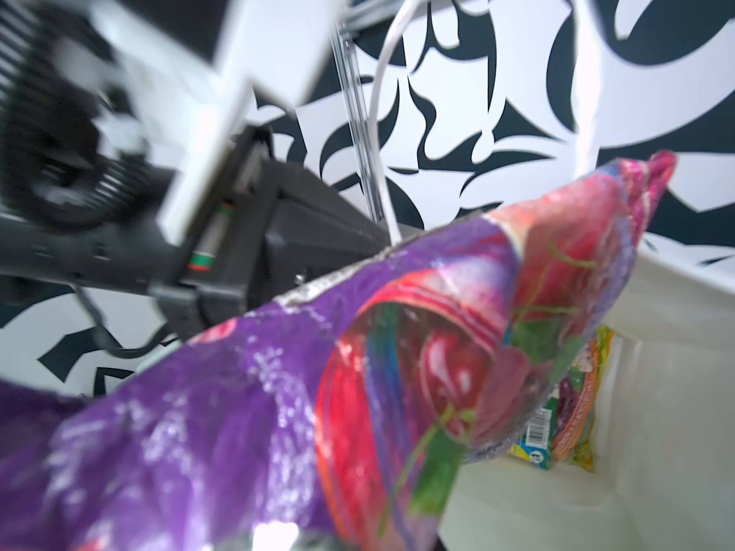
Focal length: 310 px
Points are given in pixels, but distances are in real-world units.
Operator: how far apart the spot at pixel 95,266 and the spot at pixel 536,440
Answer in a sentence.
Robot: distance from the spot at pixel 95,266 to the spot at pixel 536,440 is roughly 36.2 cm
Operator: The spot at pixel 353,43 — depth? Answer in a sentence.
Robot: The estimated depth of the spot at pixel 353,43 from the camera is 64.5 cm.
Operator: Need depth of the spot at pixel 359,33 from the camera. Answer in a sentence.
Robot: The camera sees the spot at pixel 359,33 at a depth of 62.4 cm.
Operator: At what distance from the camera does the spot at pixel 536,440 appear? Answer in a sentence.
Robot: From the lens, the spot at pixel 536,440 is about 30.2 cm away.
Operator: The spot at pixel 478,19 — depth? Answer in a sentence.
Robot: Looking through the camera, the spot at pixel 478,19 is about 46.2 cm away.
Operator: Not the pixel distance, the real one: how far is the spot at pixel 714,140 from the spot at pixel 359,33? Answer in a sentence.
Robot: Between the spot at pixel 714,140 and the spot at pixel 359,33, the distance is 57.9 cm.
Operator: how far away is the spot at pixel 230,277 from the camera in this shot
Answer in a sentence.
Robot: The range from the camera to the spot at pixel 230,277 is 10.1 cm.
